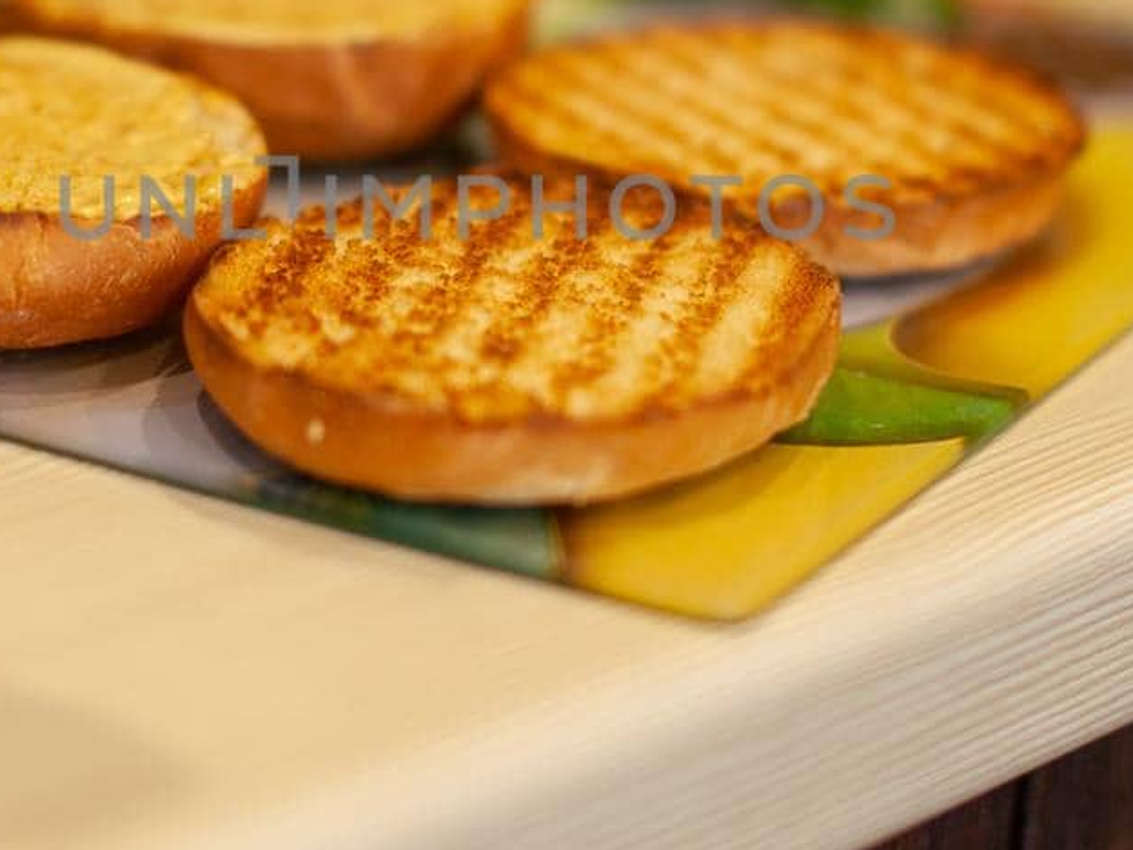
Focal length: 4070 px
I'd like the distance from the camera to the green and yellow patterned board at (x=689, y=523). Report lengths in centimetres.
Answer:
Its depth is about 63.7 centimetres.
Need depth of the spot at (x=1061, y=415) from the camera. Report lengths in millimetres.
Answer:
Maybe 689 millimetres.
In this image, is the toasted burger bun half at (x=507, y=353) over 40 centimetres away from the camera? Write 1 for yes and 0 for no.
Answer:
1
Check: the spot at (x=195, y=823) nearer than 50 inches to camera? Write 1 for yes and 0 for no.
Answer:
1
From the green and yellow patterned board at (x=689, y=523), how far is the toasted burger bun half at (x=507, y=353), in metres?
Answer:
It's about 0.041 metres.
